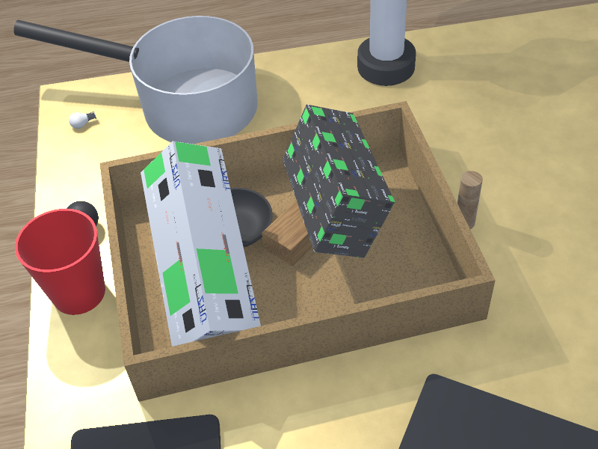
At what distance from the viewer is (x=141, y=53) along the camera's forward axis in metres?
1.176

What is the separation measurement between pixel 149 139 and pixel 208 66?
0.164m

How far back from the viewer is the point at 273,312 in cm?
96.8

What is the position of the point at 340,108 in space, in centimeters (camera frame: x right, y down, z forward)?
(5.9, -16.5, 119.3)

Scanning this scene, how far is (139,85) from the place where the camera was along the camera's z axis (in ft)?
3.665

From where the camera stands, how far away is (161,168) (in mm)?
939

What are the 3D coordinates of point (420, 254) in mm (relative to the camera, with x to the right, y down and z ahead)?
(147, 37, 1012)

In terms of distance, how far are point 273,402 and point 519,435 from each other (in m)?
0.258

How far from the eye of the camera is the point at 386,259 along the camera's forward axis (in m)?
1.011

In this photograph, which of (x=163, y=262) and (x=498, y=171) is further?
(x=498, y=171)

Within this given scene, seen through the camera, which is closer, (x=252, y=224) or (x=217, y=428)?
(x=217, y=428)

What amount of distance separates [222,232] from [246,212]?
0.155 meters

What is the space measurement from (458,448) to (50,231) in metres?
0.515

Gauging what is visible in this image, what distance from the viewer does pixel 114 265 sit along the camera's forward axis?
36.73 inches

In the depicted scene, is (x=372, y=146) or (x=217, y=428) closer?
(x=217, y=428)

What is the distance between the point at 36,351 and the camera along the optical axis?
95.3cm

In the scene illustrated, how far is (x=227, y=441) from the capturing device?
0.870 meters
